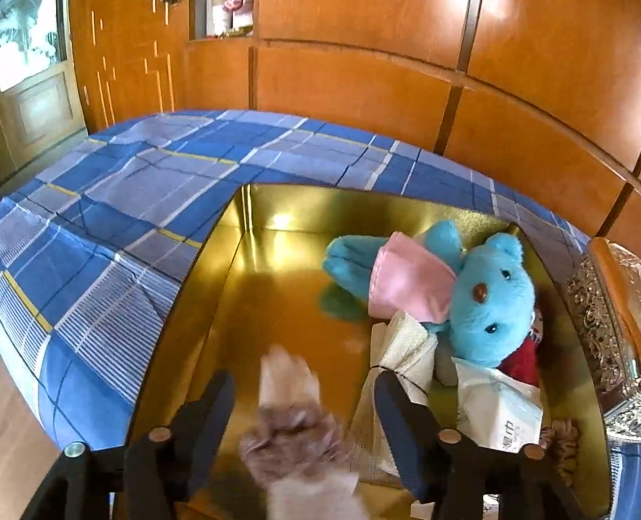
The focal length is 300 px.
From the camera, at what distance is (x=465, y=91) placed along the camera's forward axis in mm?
412

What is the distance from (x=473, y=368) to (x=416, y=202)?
157mm

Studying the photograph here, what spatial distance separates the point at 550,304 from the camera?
0.662 feet

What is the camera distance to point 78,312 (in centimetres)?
19.5

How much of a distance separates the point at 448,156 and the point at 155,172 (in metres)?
0.485

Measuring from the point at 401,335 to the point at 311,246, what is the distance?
0.131m

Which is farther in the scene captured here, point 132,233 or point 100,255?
point 132,233

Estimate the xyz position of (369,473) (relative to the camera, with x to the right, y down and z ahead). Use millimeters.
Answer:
(29, 116, 135)

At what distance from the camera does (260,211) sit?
10.95 inches

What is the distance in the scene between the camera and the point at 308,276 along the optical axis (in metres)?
0.253

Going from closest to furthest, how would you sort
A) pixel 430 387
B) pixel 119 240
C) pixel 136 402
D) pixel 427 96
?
pixel 136 402 < pixel 430 387 < pixel 119 240 < pixel 427 96

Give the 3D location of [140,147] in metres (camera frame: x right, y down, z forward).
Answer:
(-0.306, -0.205, 0.434)

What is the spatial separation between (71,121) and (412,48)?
3472 mm

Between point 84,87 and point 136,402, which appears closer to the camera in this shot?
point 136,402

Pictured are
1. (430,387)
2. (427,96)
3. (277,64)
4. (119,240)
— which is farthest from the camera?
(277,64)

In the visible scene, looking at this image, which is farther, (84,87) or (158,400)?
(84,87)

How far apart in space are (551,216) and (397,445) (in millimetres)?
527

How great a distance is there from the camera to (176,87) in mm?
1005

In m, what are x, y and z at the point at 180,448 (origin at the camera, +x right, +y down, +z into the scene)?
(-0.037, 0.049, 0.062)

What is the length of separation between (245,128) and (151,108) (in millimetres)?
982

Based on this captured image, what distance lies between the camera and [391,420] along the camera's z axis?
90 millimetres

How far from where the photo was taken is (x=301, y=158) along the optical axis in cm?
40.9

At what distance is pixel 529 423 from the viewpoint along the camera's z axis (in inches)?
5.13
